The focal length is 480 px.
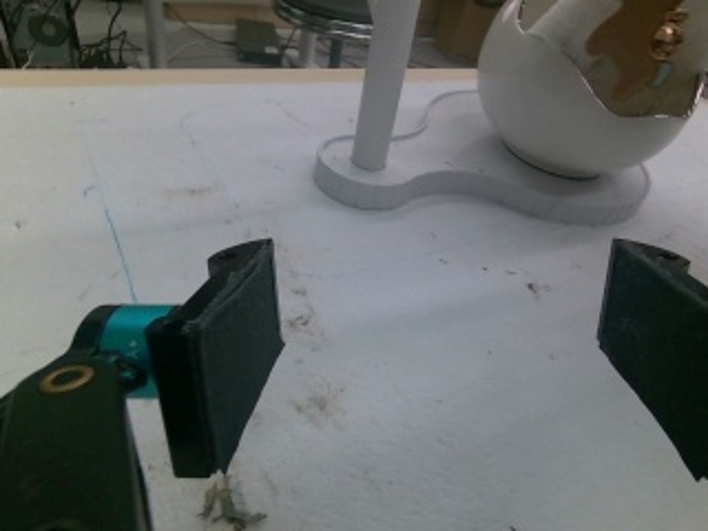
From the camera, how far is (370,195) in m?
0.262

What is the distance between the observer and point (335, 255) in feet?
0.767

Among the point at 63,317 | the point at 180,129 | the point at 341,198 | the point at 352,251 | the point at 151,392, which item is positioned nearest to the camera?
the point at 151,392

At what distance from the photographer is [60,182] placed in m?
0.243

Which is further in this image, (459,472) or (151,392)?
(459,472)

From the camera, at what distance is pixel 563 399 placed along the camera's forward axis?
188mm

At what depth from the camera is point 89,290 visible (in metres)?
0.196

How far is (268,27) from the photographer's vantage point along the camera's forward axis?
2.238m

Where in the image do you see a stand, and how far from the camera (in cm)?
[483, 189], 29.1 cm

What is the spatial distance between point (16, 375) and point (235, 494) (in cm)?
8.3

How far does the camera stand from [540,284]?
24.0 cm

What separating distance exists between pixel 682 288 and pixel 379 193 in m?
0.193

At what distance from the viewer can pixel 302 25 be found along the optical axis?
1.041 m

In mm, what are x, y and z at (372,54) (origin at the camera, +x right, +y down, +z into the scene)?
(10, -105, 237)

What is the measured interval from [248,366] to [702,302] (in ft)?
0.255

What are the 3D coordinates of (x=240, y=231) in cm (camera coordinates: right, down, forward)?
(-5.4, -1.6, 23.6)

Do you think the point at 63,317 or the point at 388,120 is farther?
the point at 388,120

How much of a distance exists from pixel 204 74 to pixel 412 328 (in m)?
0.268
